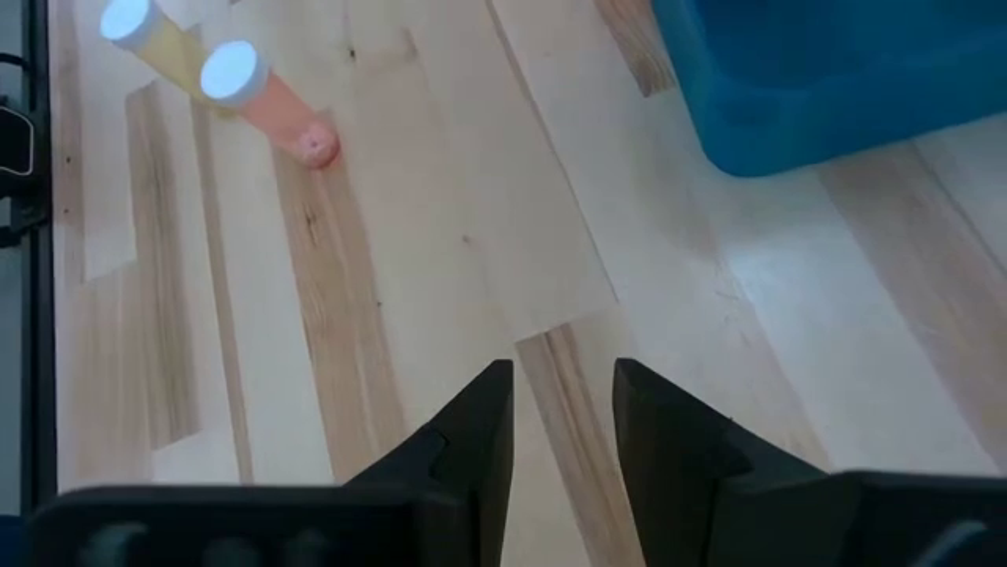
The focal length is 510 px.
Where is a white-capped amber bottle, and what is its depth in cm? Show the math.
Pixel: (239, 81)
Edge pixels: (254, 124), (291, 88)
Apparent span = √((291 − 254)² + (124 − 88)²) = 52 px
Physical span ≈ 2.2 cm
Depth = focal length × physical span / apparent span = 510 × 2.2 / 52 = 21.6 cm
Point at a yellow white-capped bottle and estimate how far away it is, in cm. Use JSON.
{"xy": [137, 29], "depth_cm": 22.0}
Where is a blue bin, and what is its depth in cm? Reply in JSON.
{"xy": [774, 92], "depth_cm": 14.0}
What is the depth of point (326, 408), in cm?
21.7
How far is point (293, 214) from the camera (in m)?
0.249
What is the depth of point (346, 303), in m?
0.229
